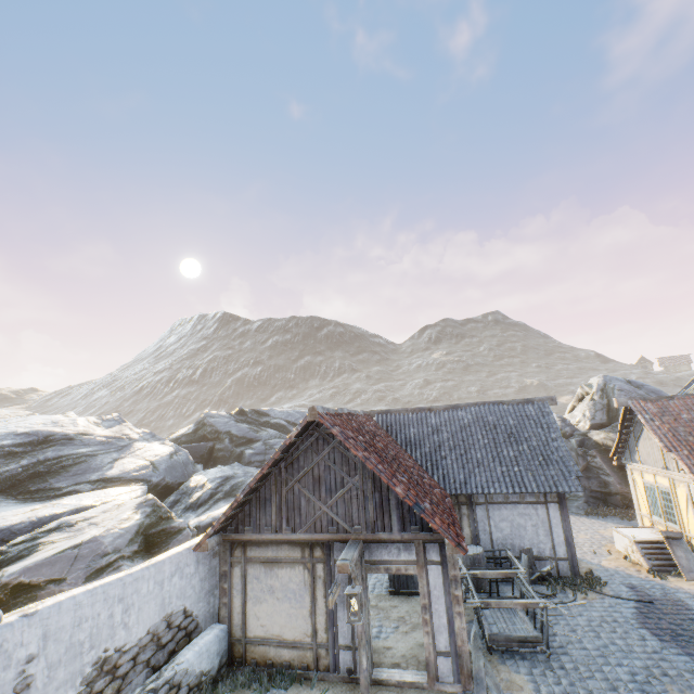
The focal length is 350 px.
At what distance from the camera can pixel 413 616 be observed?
33.2ft

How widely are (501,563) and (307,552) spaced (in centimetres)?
746

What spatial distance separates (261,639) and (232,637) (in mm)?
767

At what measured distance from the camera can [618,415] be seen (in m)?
20.0

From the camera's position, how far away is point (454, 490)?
12070mm

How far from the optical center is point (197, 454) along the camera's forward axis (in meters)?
25.4

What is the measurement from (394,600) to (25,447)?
62.2ft

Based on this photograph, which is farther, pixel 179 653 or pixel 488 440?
pixel 488 440

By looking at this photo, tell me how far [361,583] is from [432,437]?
280 inches

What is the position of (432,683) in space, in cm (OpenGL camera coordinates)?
(181, -714, -736)

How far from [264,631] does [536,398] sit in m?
12.4

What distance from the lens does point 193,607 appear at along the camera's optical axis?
8242 mm

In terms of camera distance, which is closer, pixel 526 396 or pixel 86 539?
pixel 86 539

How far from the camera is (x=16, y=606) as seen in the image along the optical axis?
27.9ft

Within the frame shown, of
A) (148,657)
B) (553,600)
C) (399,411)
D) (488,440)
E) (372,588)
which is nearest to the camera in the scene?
(148,657)

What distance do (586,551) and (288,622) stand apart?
12.4 metres

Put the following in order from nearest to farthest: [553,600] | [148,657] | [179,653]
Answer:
[148,657], [179,653], [553,600]

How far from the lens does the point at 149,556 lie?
10.9 m

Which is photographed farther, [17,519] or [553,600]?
[17,519]

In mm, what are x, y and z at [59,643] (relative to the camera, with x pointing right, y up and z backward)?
(-4787, -4931, -5770)

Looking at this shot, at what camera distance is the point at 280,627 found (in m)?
8.26

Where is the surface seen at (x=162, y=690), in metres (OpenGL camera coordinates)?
(-3.61, -6.70, -6.77)

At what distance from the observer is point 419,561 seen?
786 cm
